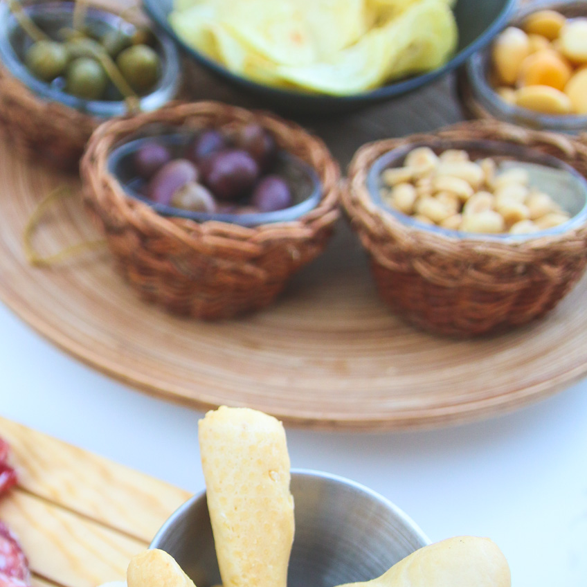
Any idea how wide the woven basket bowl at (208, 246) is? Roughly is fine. Approx. 9 centimetres.
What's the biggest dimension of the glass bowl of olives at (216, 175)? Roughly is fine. Approx. 8 centimetres.
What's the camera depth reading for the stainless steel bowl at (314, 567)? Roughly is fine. Approx. 36 centimetres.
